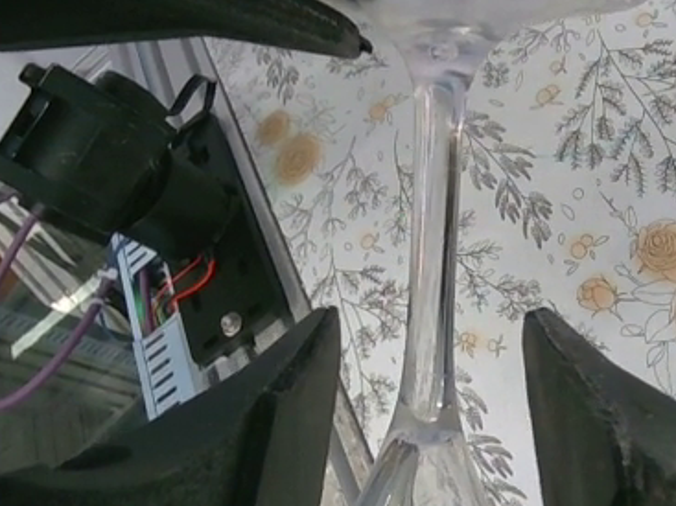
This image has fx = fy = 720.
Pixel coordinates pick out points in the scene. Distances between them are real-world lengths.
Now find how far pixel (314, 335) is from pixel (116, 8). Roughly is fine. Answer in a sentence.
The direct distance between pixel (116, 8) and pixel (314, 335) works out to 7 centimetres.
distance pixel (384, 304) and pixel (581, 126)
Roughly is fine. Answer in a sentence.
Measured in 3D, the distance from pixel (384, 304) to pixel (581, 126) is 15 centimetres.
how far away is pixel (673, 435) from the camera in this shot
Roughly is fine. Answer in a sentence.
From the lens, pixel (673, 435) is about 8 centimetres away.
depth from camera for pixel (269, 289)
Roughly is fine. Answer in a sentence.
The photo places pixel (269, 289) at a depth of 45 centimetres.
How far off is pixel (314, 335) from whoever took this picture? Roughly is fine. Answer in a sentence.
The range from the camera to pixel (314, 335) is 13 centimetres.
What is the distance between the camera and pixel (166, 403)? Roughly is fine. Answer in a sentence.
The photo places pixel (166, 403) at a depth of 47 centimetres.
How far apart, point to point, are pixel (269, 289) and pixel (166, 403)? Roughly is fine. Answer in a sentence.
The distance from pixel (269, 289) to pixel (166, 403) is 10 centimetres.
